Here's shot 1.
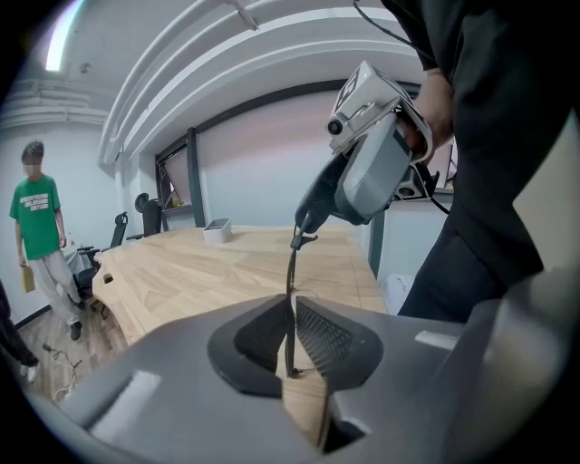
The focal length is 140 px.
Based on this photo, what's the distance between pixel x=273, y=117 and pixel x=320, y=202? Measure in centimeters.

124.8

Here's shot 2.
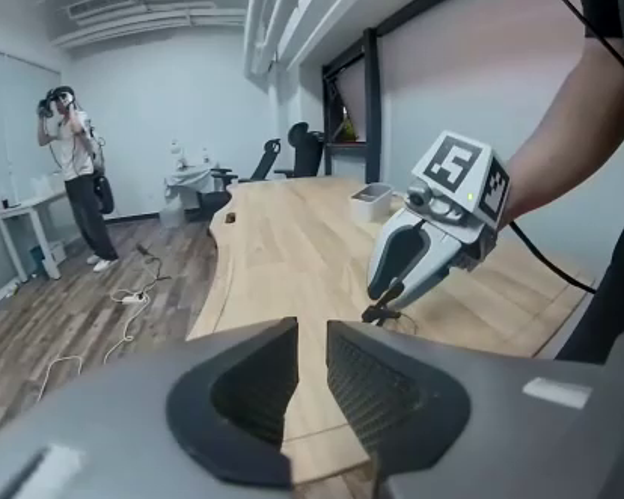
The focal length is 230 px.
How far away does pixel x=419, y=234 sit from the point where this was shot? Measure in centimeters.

25.0

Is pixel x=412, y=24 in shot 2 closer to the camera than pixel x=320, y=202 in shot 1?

no

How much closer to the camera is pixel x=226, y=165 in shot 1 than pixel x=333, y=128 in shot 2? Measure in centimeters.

105.6

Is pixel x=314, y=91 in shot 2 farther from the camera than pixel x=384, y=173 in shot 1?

yes

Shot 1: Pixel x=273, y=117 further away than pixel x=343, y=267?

yes

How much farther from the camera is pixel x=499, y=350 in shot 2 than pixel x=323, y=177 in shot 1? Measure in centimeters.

10.2

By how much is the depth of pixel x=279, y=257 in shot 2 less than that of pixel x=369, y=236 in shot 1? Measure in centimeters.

45.0

